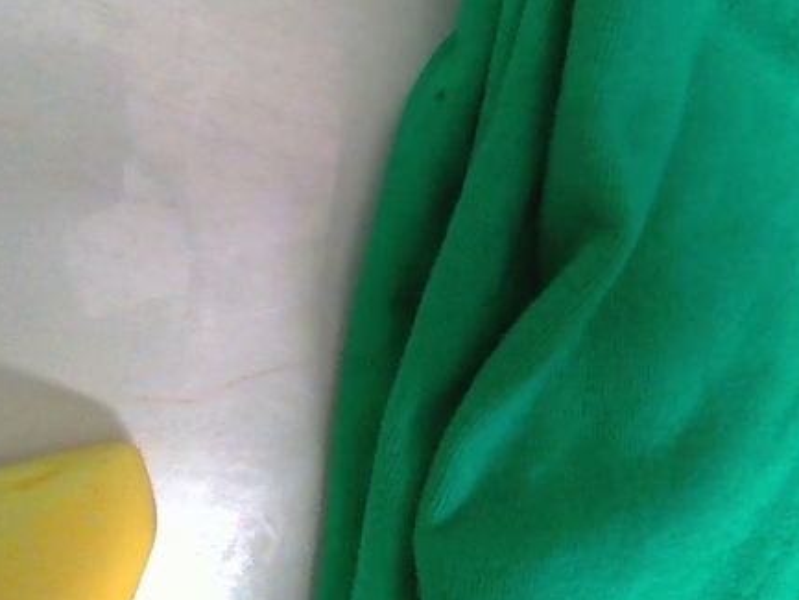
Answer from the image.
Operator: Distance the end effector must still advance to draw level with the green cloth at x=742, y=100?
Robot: 5.8 centimetres
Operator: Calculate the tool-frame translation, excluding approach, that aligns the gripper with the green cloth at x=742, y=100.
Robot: right by 4.4 centimetres; up by 3.1 centimetres
